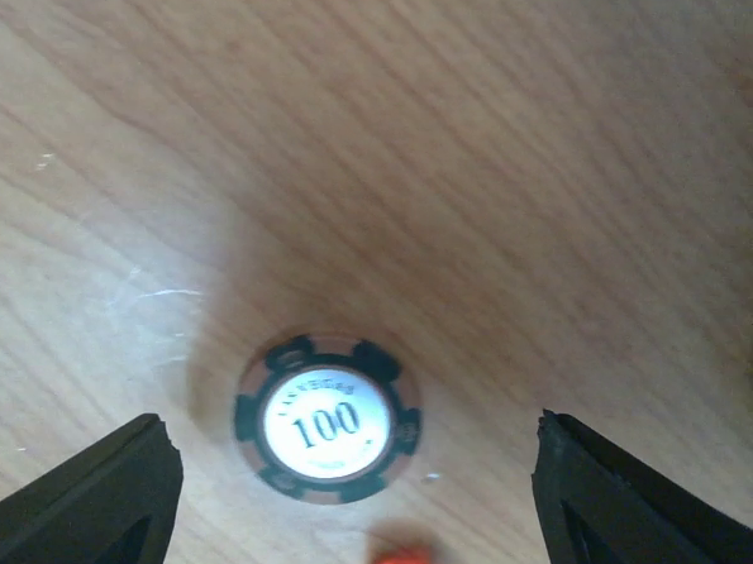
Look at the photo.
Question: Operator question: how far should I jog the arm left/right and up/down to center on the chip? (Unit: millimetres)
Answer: left 6 millimetres; up 1 millimetre

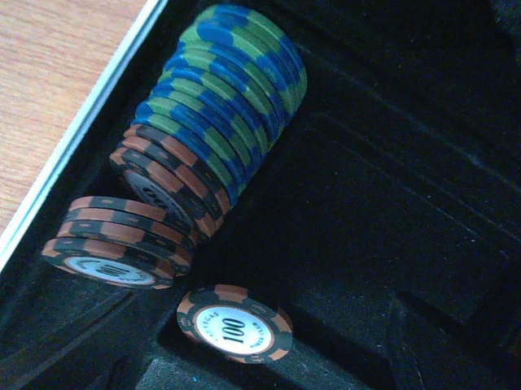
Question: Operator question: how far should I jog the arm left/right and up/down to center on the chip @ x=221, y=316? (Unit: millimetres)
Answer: left 14 millimetres; down 10 millimetres

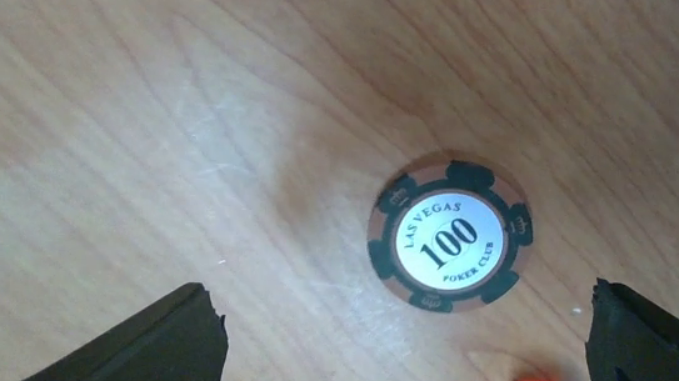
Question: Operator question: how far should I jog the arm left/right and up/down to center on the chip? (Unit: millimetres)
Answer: right 11 millimetres; up 1 millimetre

